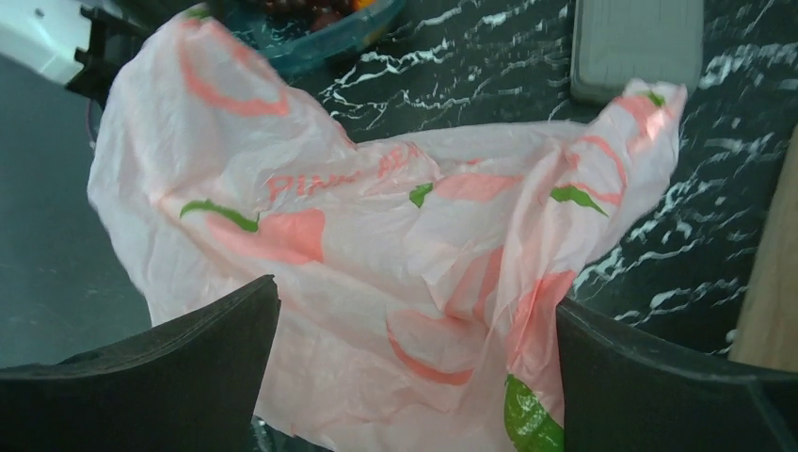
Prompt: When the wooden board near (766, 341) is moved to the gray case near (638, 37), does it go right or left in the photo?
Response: left

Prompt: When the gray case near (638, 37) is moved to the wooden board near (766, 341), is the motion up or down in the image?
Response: down

